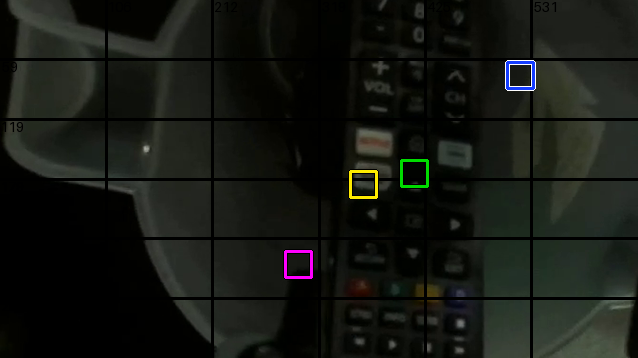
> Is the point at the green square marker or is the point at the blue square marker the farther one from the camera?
point at the blue square marker
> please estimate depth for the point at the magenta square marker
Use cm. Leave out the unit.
22.4
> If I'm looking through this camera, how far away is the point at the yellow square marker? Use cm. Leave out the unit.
18.8
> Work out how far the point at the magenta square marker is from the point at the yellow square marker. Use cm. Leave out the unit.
4.9
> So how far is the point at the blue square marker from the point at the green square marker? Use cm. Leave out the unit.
7.0
